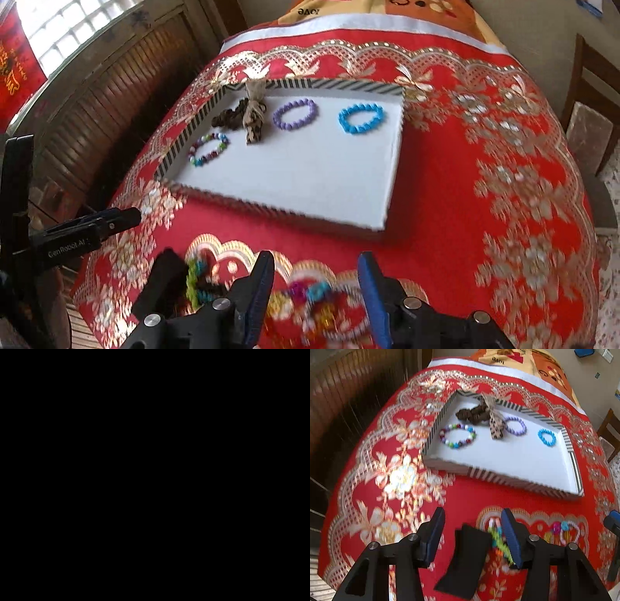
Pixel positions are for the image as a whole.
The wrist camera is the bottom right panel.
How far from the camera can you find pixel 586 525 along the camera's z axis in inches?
8.65

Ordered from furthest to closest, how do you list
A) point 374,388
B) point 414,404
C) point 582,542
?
1. point 374,388
2. point 414,404
3. point 582,542

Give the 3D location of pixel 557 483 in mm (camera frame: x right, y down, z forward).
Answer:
(206, 17, 261)

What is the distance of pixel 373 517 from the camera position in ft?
0.61

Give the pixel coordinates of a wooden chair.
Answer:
(614, 432)

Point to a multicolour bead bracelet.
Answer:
[457, 435]

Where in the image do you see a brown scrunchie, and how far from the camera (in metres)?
[472, 415], 0.283 metres

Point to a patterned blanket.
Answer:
(519, 353)

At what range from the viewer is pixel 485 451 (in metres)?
0.27

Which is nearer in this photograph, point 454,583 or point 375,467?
point 454,583

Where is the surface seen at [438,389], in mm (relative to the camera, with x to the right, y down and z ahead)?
(-86, -267, 369)

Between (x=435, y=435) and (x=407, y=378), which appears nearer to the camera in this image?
(x=435, y=435)

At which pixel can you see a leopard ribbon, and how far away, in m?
[495, 428], 0.285 m

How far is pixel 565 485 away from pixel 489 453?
0.20m

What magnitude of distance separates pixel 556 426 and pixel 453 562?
0.42m

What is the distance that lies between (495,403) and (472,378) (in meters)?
0.15

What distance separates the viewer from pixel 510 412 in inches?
13.29

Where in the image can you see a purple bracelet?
[516, 424]

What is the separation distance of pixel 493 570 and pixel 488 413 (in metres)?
0.31

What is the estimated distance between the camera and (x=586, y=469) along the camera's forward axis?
305mm

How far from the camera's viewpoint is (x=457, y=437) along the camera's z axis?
0.28 meters

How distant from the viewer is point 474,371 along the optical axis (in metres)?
0.39

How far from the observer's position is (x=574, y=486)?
0.810 ft
